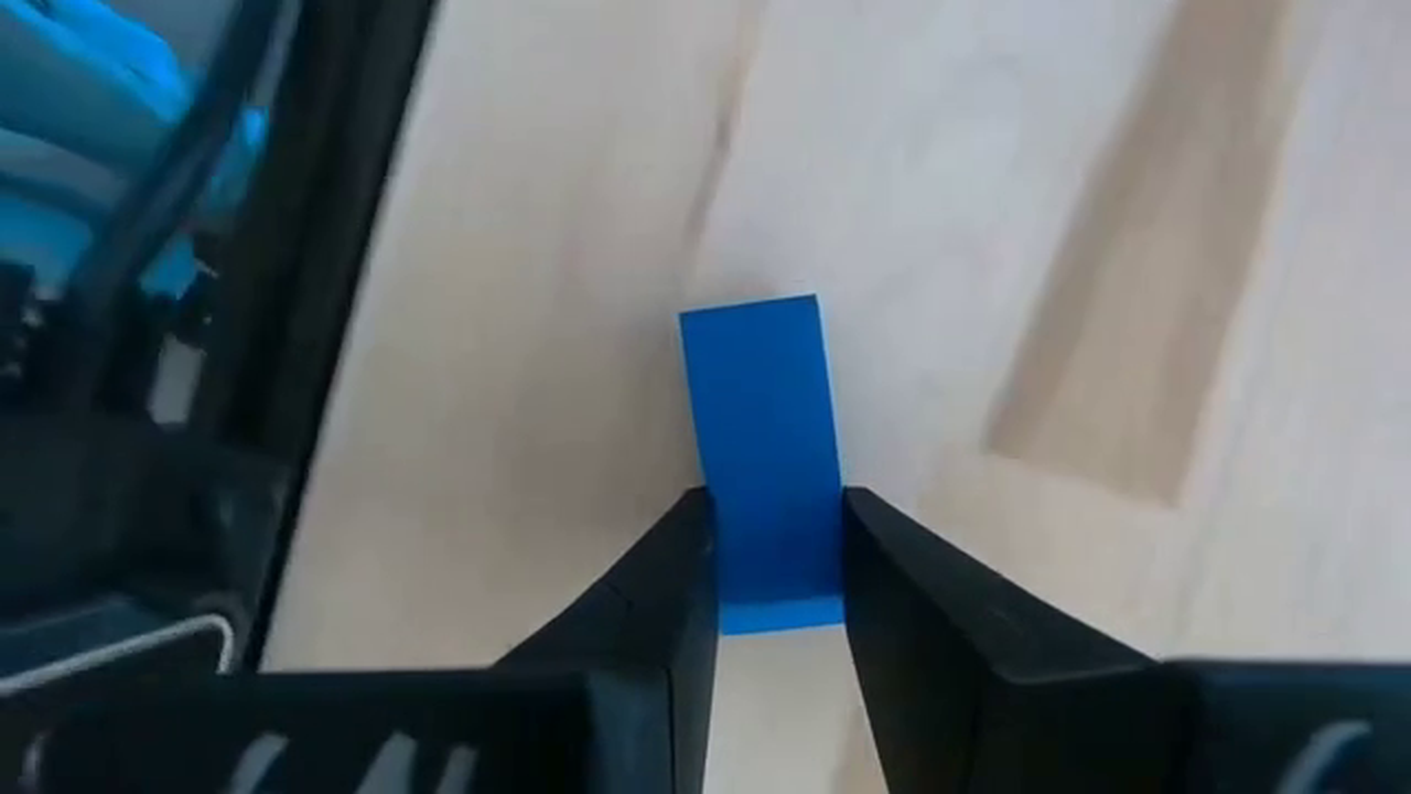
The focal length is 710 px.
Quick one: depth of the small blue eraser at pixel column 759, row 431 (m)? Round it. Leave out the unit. 0.10
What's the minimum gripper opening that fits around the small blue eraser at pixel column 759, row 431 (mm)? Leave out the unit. 19
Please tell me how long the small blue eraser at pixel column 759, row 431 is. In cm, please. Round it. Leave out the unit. 4
